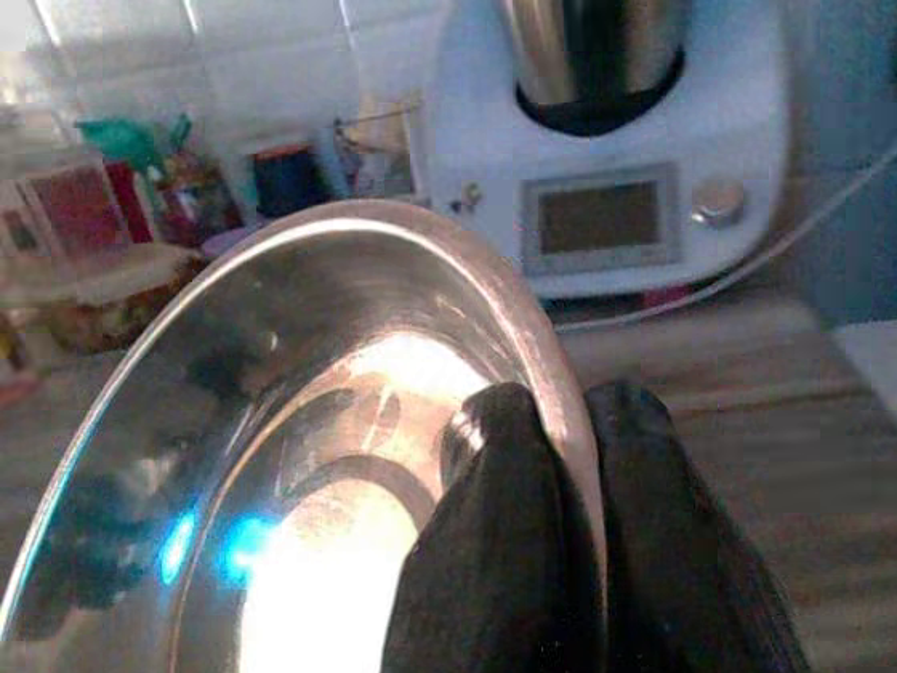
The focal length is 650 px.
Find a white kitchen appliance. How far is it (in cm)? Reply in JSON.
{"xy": [660, 201], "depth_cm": 45.9}
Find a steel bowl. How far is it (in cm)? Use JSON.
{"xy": [244, 492], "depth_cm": 17.4}
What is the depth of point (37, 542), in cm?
15.8
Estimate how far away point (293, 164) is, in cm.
73.3
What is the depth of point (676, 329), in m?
0.436
